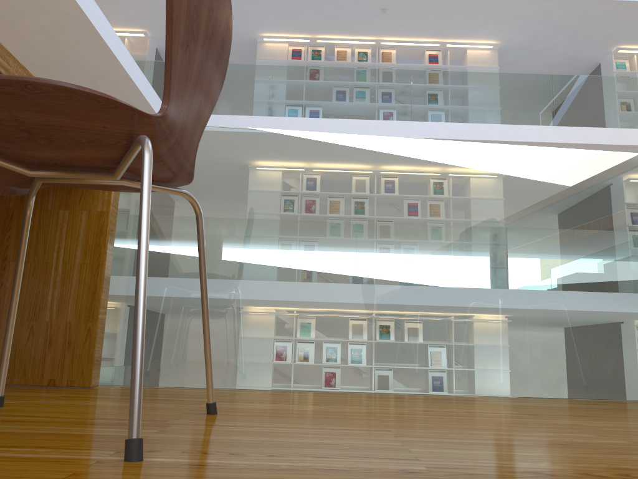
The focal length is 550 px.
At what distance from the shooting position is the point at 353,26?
26.3 feet

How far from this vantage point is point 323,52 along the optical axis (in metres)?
8.39

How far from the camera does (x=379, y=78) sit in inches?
280

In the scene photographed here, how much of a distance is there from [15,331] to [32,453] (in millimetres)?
985

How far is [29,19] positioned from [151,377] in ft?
15.1

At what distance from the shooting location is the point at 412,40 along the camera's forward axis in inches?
325

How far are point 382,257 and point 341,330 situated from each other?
0.24 meters

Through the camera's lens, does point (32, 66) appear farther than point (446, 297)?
Yes

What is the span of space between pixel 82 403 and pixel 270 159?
34.9 inches

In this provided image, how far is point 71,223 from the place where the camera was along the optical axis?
57.5 inches

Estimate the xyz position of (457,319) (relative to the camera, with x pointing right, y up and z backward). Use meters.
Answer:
(0.40, -0.23, -1.61)

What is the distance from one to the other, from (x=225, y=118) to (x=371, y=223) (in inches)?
220

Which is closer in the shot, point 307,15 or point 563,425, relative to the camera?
point 563,425

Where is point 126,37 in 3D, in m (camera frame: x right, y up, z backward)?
(-2.93, 3.07, -8.41)

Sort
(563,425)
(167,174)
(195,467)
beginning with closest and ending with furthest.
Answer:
(195,467) < (167,174) < (563,425)

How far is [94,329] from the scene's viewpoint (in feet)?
4.61

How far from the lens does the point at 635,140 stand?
685 cm

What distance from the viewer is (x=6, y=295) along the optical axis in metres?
1.42

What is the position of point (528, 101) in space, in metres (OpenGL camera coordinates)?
(2.67, 1.76, -7.06)

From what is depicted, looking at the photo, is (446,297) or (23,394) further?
(446,297)

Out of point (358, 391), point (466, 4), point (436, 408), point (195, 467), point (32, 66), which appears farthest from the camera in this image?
point (466, 4)

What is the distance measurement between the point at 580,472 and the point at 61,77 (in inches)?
248

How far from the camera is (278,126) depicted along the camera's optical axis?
6.86 m
